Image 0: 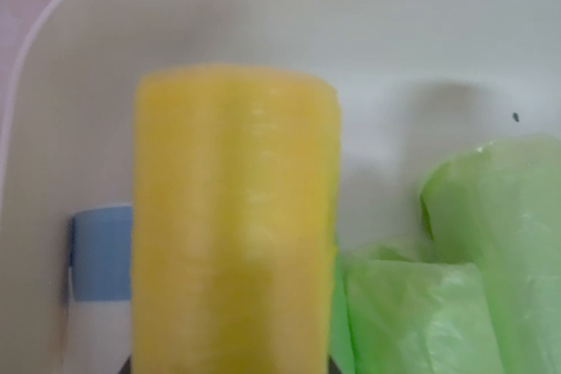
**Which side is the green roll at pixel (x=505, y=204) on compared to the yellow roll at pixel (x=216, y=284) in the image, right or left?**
right

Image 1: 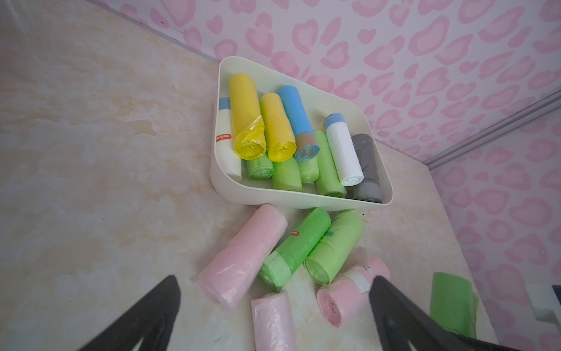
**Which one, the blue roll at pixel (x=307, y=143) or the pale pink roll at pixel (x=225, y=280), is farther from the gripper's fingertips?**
the blue roll

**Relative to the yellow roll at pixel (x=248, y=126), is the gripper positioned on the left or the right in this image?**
right

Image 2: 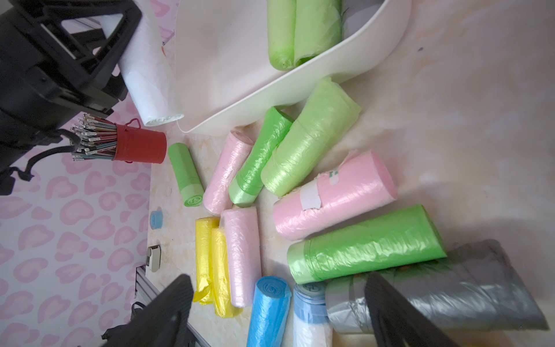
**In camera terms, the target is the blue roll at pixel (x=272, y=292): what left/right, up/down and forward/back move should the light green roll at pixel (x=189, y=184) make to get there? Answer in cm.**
17.5 centimeters to the right, then 12.7 centimeters down, then 14.6 centimeters back

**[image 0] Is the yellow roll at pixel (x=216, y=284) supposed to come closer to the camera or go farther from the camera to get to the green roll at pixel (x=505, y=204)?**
farther

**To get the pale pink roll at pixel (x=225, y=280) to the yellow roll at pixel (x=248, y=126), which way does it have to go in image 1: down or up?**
up

